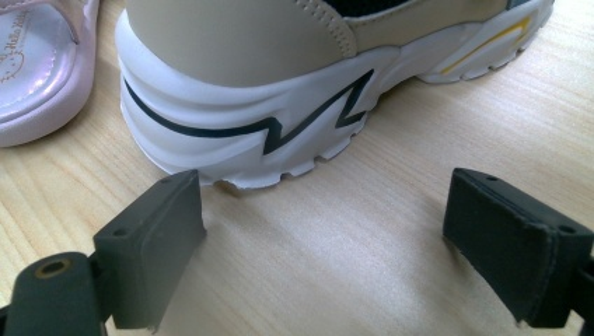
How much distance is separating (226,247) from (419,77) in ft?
0.34

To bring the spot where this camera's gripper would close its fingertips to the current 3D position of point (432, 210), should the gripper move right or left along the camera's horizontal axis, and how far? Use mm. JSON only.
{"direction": "right", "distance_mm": 38}

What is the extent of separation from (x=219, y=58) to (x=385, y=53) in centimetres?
5.1

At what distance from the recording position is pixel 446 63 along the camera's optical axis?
122 mm

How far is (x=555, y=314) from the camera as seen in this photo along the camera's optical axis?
0.204 ft

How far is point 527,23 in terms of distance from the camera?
0.398 ft

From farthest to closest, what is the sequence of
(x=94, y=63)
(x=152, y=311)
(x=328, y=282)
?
(x=94, y=63)
(x=328, y=282)
(x=152, y=311)

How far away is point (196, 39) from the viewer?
0.236ft

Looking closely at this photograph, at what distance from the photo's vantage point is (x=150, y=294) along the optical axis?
6.3 cm

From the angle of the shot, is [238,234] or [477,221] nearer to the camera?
[477,221]

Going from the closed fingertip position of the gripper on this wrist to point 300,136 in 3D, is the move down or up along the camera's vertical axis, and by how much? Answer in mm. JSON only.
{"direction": "up", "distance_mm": 18}

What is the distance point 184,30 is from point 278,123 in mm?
34

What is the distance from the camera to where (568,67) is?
0.444ft

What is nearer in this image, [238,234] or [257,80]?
[257,80]

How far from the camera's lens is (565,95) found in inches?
5.05

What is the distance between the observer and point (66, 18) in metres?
0.12

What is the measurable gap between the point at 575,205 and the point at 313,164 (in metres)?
0.09

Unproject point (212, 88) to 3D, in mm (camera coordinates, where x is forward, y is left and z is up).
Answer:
(79, 22, 21)

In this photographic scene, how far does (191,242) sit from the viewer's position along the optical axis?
0.09 meters

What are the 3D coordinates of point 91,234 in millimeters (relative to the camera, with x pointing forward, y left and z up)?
(102, 69, -22)

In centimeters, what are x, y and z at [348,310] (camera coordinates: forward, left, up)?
(9.0, -1.6, -4.2)

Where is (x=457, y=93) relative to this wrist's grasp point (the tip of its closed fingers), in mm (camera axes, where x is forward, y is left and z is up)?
(17, -60, 41)

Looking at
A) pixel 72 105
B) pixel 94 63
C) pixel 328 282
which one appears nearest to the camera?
pixel 328 282

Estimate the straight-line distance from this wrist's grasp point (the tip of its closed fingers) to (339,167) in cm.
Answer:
1.1

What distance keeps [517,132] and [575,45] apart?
65 millimetres

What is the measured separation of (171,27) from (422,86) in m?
0.10

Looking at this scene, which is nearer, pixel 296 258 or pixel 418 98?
pixel 296 258
